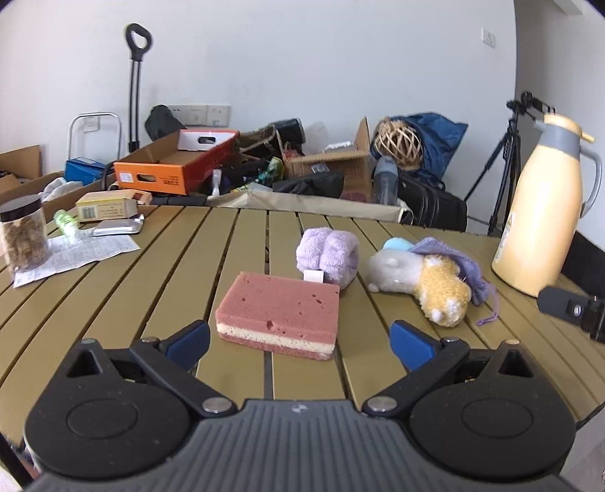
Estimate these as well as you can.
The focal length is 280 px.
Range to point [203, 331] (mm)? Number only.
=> 119
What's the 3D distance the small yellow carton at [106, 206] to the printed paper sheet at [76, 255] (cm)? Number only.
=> 14.8
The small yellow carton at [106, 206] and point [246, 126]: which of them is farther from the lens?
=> point [246, 126]
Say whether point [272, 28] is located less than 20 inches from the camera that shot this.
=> No.
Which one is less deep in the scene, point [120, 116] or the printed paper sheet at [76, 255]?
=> printed paper sheet at [76, 255]
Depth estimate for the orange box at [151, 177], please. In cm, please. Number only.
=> 57.5
